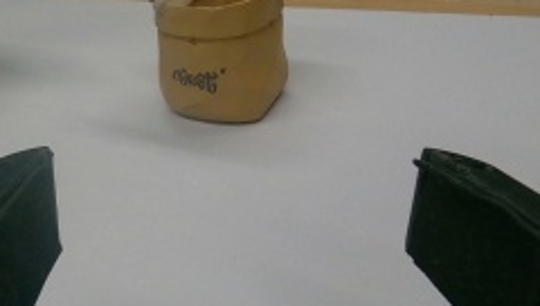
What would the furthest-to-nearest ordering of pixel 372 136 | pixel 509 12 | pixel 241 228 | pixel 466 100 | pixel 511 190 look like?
1. pixel 509 12
2. pixel 466 100
3. pixel 372 136
4. pixel 241 228
5. pixel 511 190

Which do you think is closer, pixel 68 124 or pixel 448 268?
pixel 448 268

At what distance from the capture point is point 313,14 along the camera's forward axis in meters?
0.45

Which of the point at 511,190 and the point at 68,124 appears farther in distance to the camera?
the point at 68,124

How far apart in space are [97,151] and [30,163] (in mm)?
224

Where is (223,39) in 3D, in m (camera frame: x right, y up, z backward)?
(-0.027, 0.064, -0.274)

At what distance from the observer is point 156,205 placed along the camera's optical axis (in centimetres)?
25.1

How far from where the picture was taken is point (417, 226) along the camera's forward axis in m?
0.10

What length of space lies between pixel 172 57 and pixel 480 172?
23.1cm

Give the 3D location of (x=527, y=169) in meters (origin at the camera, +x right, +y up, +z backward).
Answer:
(0.121, -0.008, -0.256)

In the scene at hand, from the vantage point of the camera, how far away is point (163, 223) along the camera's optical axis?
0.24 m

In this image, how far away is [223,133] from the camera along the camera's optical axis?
0.30 meters

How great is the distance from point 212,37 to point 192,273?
13.3 centimetres

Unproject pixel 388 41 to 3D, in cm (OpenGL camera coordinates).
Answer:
(8.7, 8.4, -38.9)

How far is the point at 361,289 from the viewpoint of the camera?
0.664 ft

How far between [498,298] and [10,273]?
7.6cm

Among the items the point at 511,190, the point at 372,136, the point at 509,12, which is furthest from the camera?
the point at 509,12

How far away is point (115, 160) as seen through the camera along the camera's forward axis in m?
0.29

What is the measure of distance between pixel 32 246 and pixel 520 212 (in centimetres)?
7.7

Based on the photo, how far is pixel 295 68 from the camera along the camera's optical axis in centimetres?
36.6

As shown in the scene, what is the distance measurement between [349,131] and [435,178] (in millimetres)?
200

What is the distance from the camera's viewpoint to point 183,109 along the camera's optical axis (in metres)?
0.31
